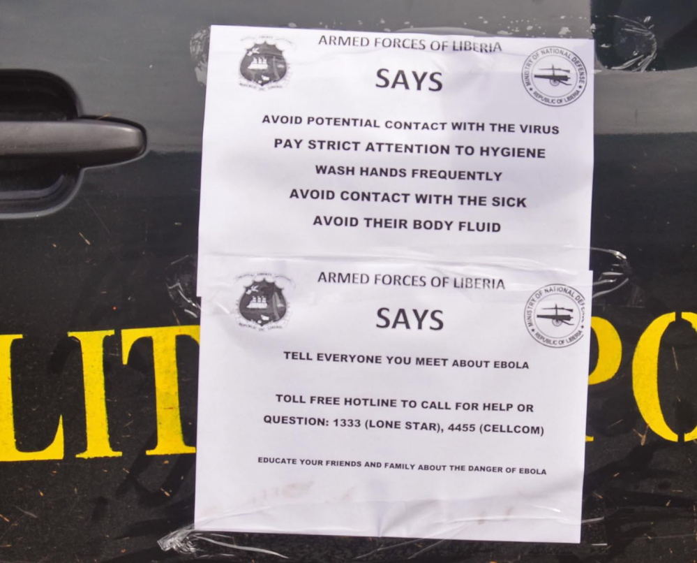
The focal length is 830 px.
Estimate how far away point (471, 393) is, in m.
0.622
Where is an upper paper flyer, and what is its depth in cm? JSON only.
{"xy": [397, 146], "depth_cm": 61.7}
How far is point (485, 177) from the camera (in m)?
0.618
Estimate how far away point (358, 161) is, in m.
0.616
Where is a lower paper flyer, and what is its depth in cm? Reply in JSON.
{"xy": [393, 400], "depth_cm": 62.1}
